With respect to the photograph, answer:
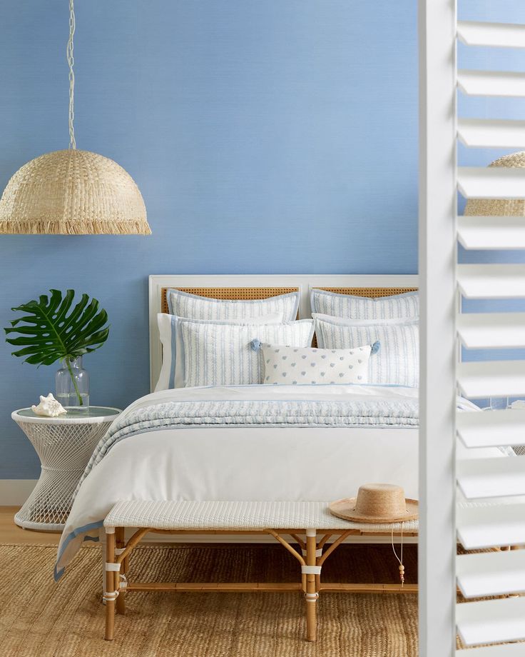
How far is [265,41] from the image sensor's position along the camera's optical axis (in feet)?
14.3

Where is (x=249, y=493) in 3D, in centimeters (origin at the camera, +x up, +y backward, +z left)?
(-58, -267, 5)

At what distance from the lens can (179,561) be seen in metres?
3.29

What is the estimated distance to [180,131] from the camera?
4.38m

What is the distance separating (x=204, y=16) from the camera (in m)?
4.35

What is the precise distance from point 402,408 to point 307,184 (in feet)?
6.34

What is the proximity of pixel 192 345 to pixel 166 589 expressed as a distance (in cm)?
167

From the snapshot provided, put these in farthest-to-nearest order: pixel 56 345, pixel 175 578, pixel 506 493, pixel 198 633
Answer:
pixel 56 345, pixel 175 578, pixel 198 633, pixel 506 493

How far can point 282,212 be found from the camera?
4.39m

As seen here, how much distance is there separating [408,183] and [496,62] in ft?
2.77

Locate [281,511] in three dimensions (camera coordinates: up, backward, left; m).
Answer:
(-0.60, -2.46, -0.06)

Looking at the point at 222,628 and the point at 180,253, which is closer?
the point at 222,628

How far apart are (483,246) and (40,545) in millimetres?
3278

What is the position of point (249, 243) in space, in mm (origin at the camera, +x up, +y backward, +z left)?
(497, -4395, 77)

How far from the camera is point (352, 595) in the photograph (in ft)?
9.41

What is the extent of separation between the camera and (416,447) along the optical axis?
2.72 metres

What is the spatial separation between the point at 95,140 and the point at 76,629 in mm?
2801

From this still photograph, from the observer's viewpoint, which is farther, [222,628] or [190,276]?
[190,276]

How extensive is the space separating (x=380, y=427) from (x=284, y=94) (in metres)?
2.35

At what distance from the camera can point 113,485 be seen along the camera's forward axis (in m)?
2.69

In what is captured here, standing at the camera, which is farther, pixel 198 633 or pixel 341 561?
pixel 341 561

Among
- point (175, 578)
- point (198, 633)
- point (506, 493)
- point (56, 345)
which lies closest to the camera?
point (506, 493)

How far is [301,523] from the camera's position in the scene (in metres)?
2.36
